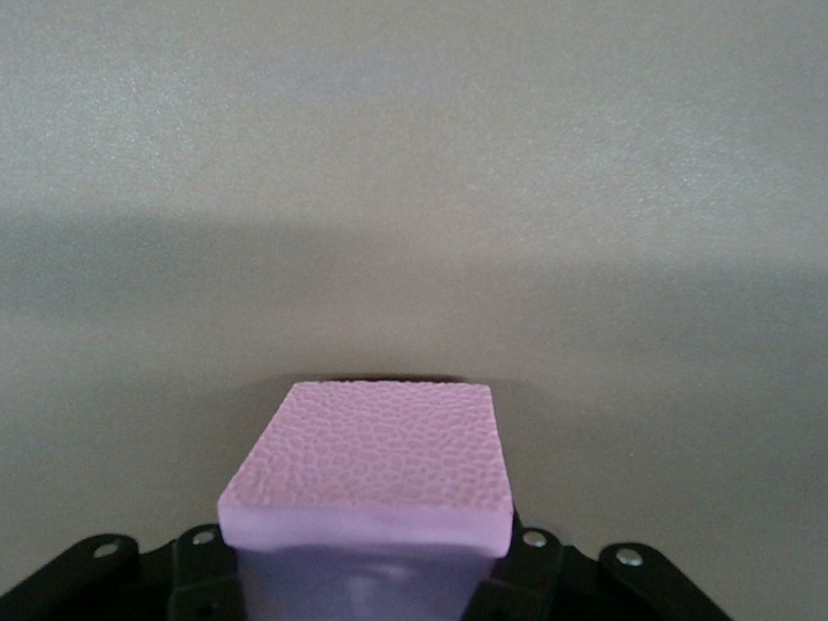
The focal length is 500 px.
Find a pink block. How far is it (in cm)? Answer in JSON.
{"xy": [383, 465], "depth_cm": 11.1}
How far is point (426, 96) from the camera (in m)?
0.146
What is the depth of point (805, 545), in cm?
17.7
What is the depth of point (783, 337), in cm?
16.1
